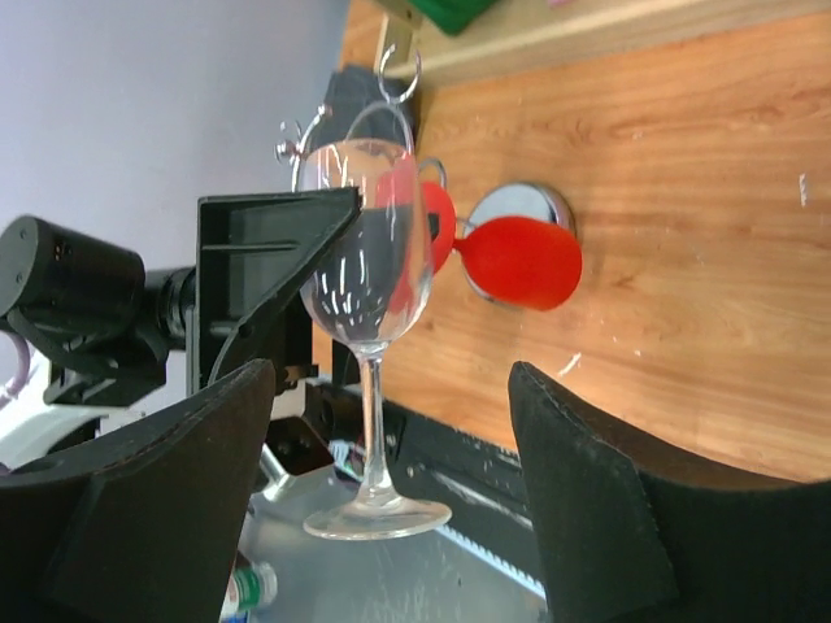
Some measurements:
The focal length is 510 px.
Q: Need the left-right offset of the stem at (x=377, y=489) wrt the fingertips. I need it in inches. Return JSON. Count right as positive.
A: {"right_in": -0.4}
